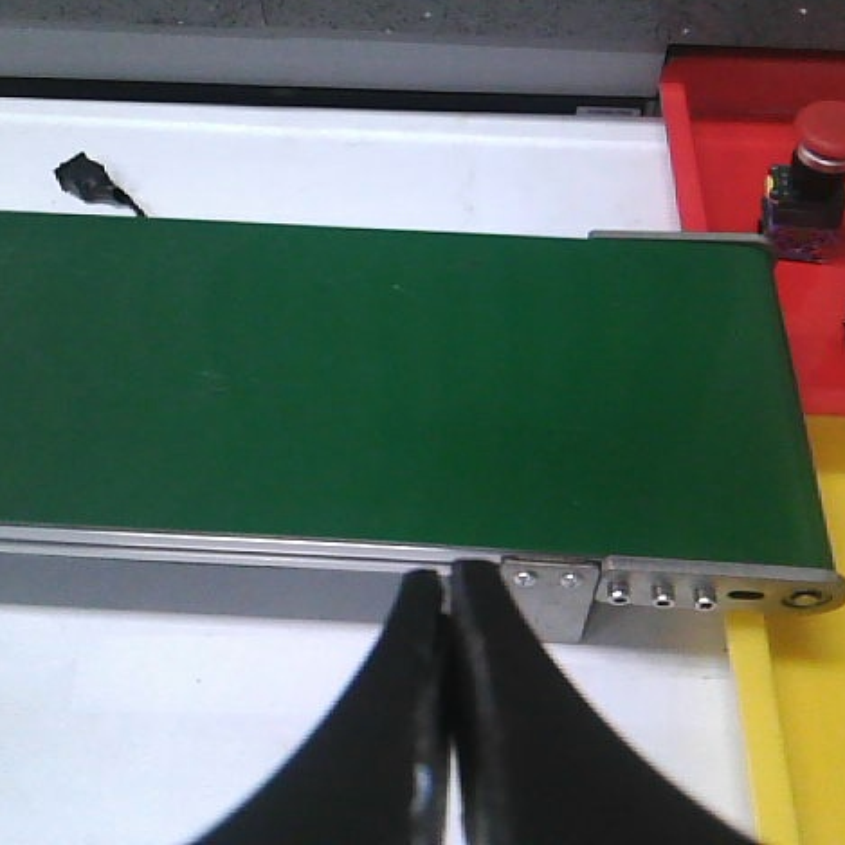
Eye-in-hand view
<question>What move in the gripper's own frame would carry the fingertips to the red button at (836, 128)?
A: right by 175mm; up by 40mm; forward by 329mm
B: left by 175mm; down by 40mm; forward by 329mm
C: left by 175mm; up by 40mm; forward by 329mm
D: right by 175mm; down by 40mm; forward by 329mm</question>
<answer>A: right by 175mm; up by 40mm; forward by 329mm</answer>
